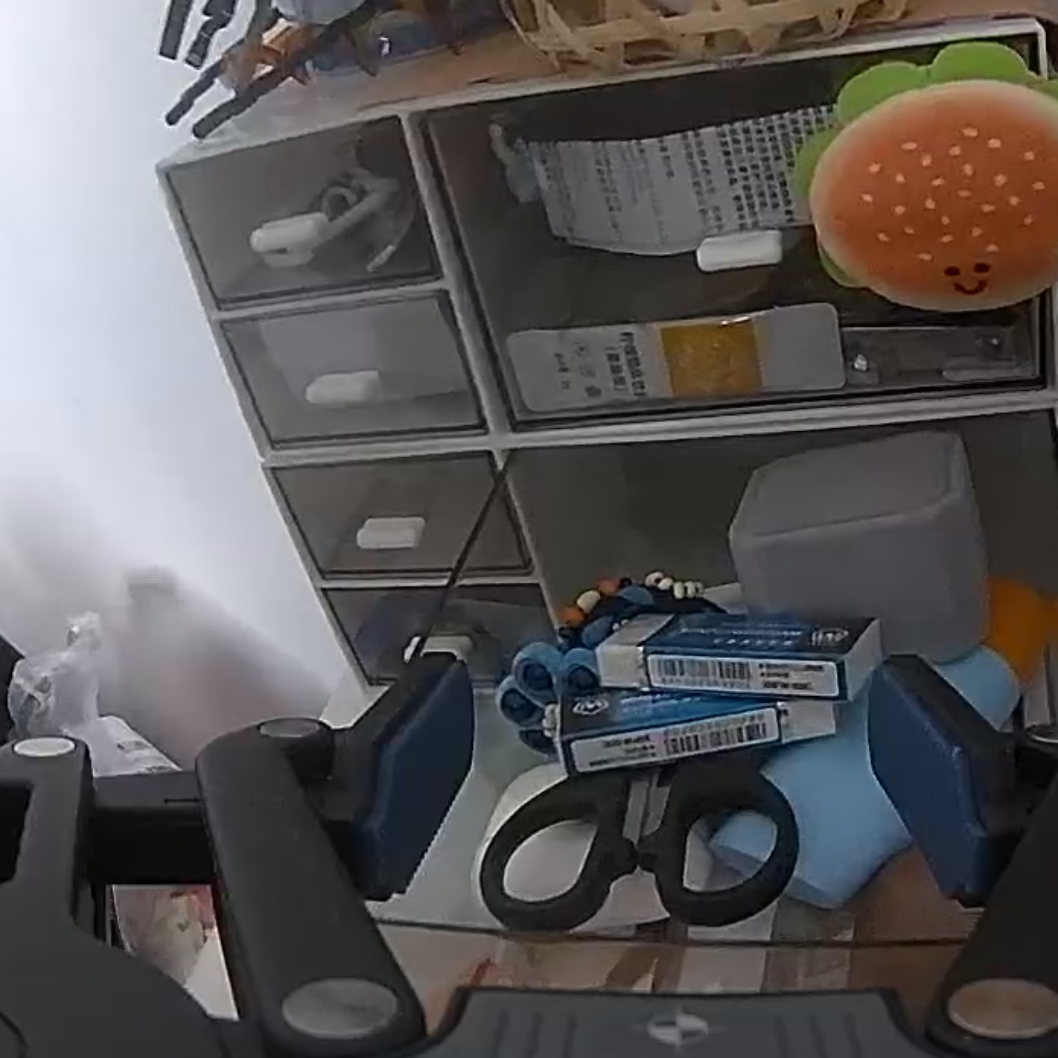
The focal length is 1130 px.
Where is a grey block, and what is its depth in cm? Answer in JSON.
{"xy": [876, 524], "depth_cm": 24.5}
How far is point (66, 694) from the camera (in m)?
0.51
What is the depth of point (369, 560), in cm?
32.7
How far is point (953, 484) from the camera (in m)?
0.25
